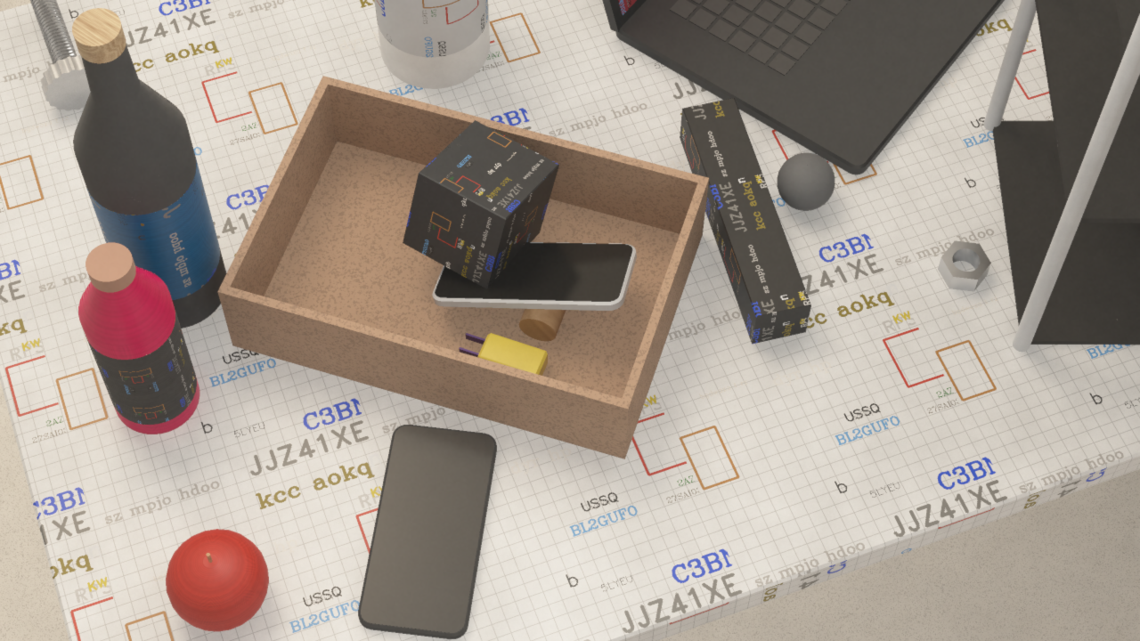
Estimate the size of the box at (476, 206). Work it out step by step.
True span ≈ 10.4 cm
Edges: (444, 266), (512, 141)
Apparent span = √((512 - 444)² + (266 - 141)²) = 142 px
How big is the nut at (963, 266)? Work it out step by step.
True span ≈ 4.0 cm
Edges: (948, 286), (980, 245)
Apparent span = √((980 - 948)² + (286 - 245)²) = 52 px
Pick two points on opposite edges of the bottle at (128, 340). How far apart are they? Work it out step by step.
True span ≈ 6.0 cm
Edges: (92, 354), (178, 321)
Apparent span = √((178 - 92)² + (354 - 321)²) = 92 px
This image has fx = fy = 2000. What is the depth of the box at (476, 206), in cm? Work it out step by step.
Distance = focal length · true span / apparent span = 2000 · 10.4 / 142 = 146.5 cm
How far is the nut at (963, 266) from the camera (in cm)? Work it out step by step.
Distance = focal length · true span / apparent span = 2000 · 4.0 / 52 = 153.8 cm
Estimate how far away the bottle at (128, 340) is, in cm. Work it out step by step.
Distance = focal length · true span / apparent span = 2000 · 6.0 / 92 = 130.4 cm
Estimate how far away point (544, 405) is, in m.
1.387
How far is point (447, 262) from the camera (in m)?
1.445
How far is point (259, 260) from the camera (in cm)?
144.9
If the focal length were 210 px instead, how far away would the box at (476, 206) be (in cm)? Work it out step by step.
Distance = focal length · true span / apparent span = 210 · 10.4 / 142 = 15.4 cm
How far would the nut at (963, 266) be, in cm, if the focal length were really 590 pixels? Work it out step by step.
Distance = focal length · true span / apparent span = 590 · 4.0 / 52 = 45.4 cm
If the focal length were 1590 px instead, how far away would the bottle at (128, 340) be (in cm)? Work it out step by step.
Distance = focal length · true span / apparent span = 1590 · 6.0 / 92 = 103.7 cm
